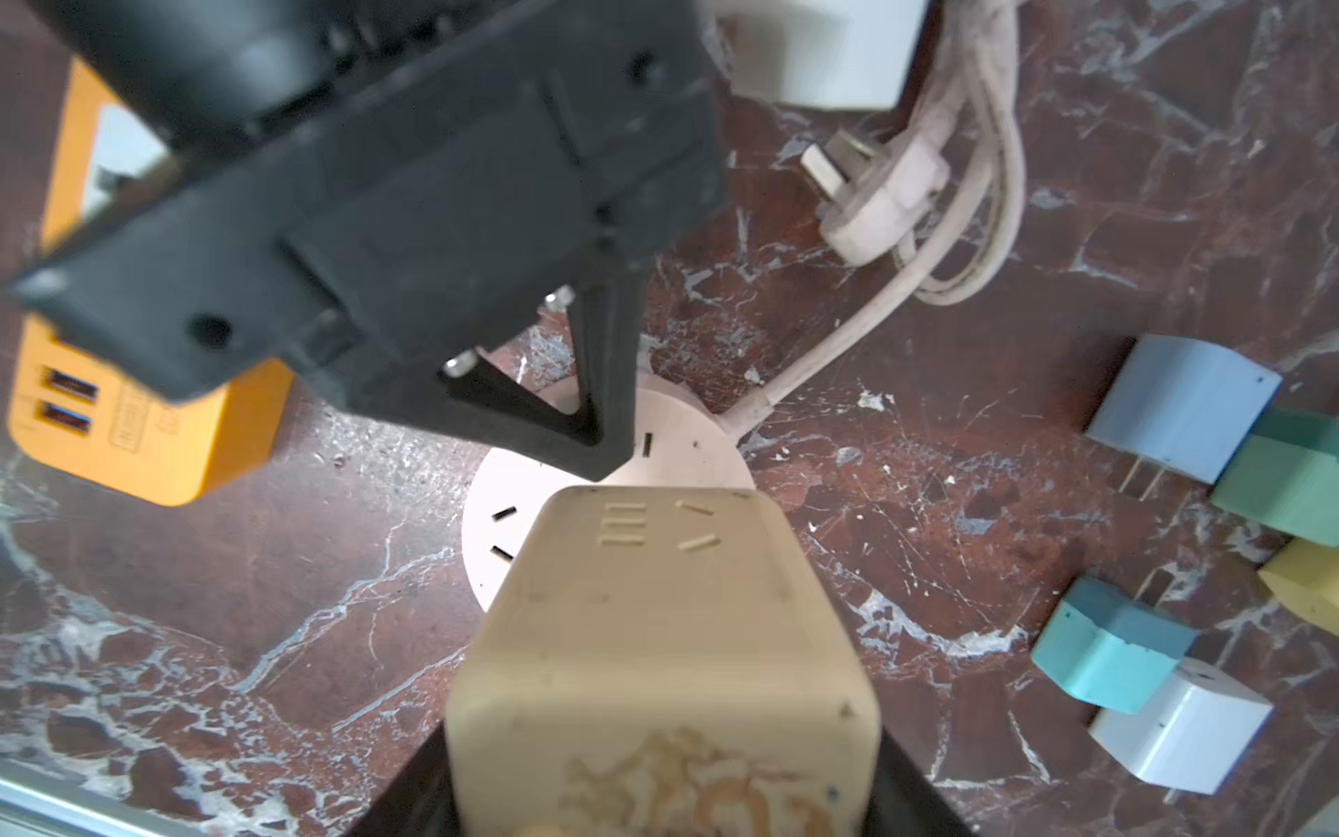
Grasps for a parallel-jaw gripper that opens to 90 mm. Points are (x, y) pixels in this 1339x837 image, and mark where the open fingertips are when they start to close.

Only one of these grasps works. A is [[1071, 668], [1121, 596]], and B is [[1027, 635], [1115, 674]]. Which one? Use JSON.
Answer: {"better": "B", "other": "too_narrow"}

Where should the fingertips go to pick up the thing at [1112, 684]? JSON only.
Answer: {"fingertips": [[1043, 709], [1153, 549]]}

